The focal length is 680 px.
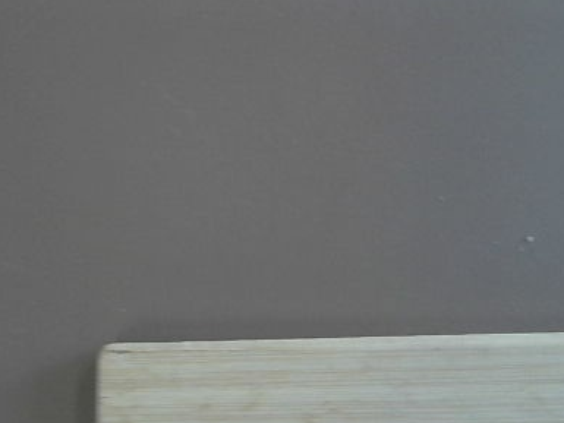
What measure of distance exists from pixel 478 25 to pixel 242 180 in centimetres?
12.1

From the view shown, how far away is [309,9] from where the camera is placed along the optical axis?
0.294m

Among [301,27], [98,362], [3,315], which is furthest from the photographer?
[301,27]

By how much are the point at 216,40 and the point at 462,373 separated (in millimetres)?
166

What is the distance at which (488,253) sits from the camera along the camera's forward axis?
29.8cm

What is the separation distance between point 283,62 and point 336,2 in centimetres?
3.4

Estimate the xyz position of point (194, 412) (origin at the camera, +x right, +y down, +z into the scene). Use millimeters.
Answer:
(-32, 74, 246)

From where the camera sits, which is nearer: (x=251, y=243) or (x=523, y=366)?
(x=523, y=366)

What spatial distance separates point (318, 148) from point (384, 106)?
1.32 inches

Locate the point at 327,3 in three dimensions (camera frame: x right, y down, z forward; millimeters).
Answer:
(19, -88, 295)

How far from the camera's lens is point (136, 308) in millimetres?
279

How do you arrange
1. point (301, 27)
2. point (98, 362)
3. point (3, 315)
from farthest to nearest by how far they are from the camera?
point (301, 27), point (3, 315), point (98, 362)

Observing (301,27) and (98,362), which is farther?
(301,27)

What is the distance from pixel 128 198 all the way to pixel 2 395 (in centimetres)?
9.7

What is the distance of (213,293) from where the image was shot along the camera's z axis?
284 mm

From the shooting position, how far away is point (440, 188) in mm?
297

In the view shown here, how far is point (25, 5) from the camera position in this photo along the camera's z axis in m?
0.281

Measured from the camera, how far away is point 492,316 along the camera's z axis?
0.967 ft

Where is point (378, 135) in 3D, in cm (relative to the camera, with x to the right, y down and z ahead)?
(4.1, -3.2, 29.5)

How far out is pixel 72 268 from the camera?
0.913ft

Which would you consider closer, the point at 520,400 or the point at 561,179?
the point at 520,400

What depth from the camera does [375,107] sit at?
11.64 inches

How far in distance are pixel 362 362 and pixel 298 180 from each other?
8.1cm
